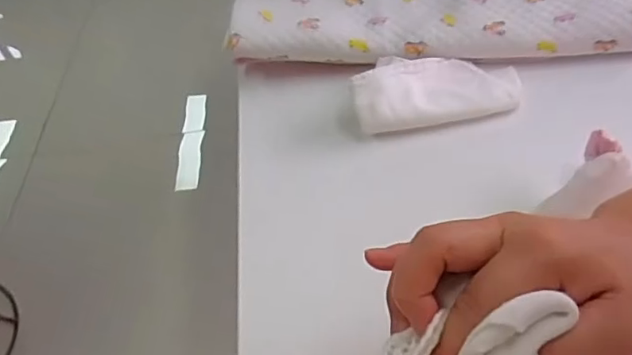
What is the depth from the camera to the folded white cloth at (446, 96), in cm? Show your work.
Edge pixels: (352, 101), (520, 78)
Real size across the line of sight ~ 15.1 cm
Apparent size = sqrt((520 - 352)**2 + (101 - 78)**2) = 170 px
Focal length ~ 560 px
Depth = focal length * real size / apparent size = 560 * 15.1 / 170 = 49.7 cm
